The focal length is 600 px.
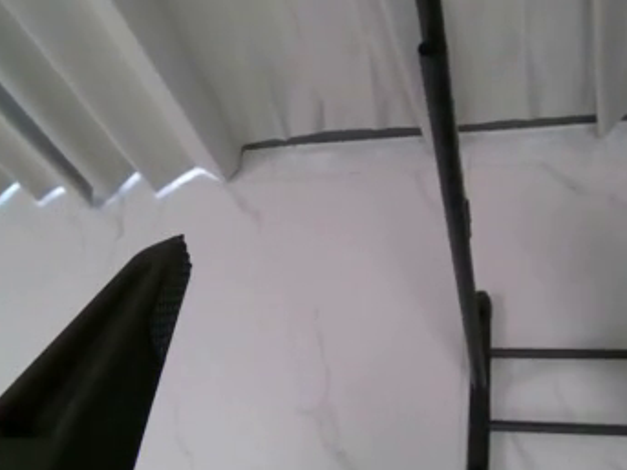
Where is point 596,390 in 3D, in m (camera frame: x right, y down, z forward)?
(0.514, 0.282, 1.023)

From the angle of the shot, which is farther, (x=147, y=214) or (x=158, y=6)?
(x=147, y=214)

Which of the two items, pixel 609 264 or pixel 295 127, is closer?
pixel 609 264

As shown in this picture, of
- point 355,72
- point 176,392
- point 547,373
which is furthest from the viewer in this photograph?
point 355,72

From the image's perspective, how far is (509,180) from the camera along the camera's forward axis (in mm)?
1363

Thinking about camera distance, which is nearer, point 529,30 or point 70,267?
point 529,30

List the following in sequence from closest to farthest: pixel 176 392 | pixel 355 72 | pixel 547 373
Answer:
pixel 547 373 < pixel 176 392 < pixel 355 72

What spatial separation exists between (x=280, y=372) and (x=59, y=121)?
0.845 m

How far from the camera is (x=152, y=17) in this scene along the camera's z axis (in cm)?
130.7

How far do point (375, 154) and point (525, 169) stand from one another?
0.375 meters

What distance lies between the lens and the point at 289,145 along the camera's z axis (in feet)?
5.347

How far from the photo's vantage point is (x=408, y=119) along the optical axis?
148.1cm

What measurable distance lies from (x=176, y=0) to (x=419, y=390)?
0.962m

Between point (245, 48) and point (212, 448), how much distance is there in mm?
890

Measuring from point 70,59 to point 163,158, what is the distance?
0.333 metres

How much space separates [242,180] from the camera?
1.603m

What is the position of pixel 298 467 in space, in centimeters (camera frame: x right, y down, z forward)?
(-2.7, 43.6, 109.8)

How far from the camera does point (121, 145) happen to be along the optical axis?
5.134 feet

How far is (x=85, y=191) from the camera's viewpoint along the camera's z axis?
1.704 metres

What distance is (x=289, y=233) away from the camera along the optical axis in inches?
57.07

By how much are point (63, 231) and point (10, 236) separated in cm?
17.0

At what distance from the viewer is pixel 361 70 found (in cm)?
143.3

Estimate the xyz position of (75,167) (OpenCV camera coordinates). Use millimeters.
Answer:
(-618, -175, 1627)
